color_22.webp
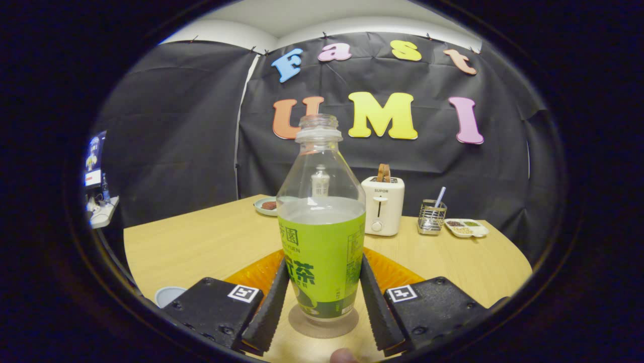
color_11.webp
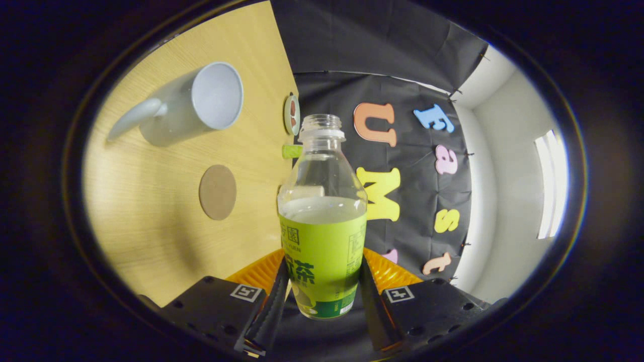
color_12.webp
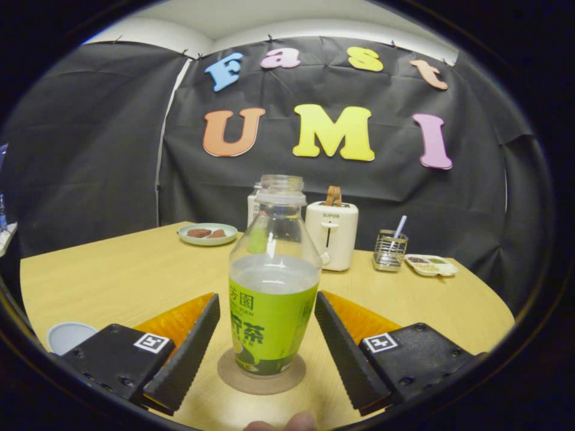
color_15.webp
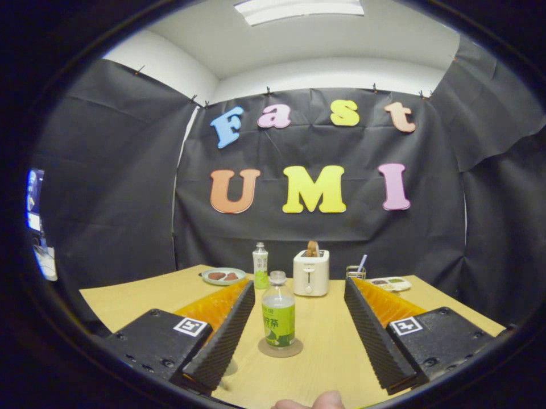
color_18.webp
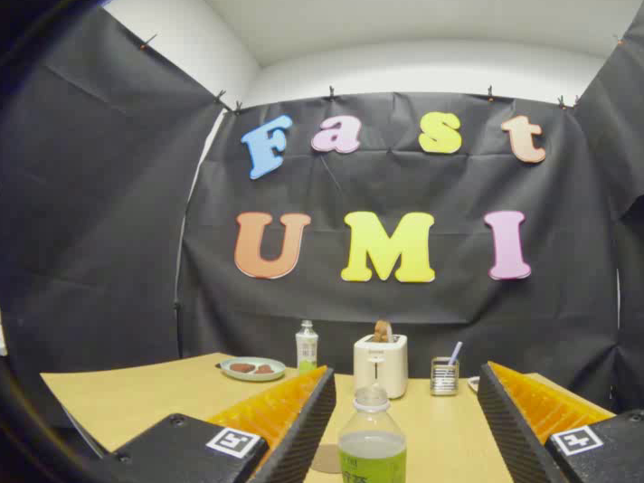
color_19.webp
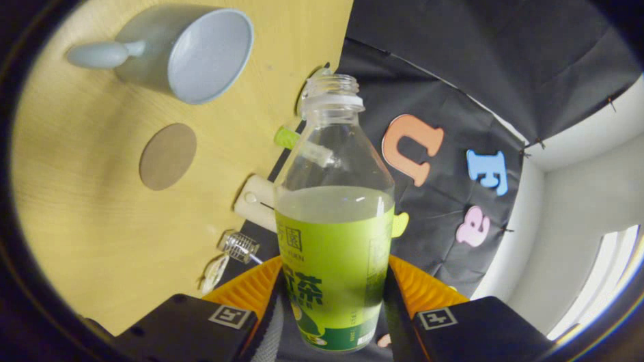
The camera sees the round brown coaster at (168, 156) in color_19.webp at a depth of 295 millimetres.
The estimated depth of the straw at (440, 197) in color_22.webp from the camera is 423 millimetres.
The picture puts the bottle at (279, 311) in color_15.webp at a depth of 269 millimetres.
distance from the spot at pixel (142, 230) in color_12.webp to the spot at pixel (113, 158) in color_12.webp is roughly 509 millimetres
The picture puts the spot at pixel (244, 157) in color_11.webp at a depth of 389 millimetres.
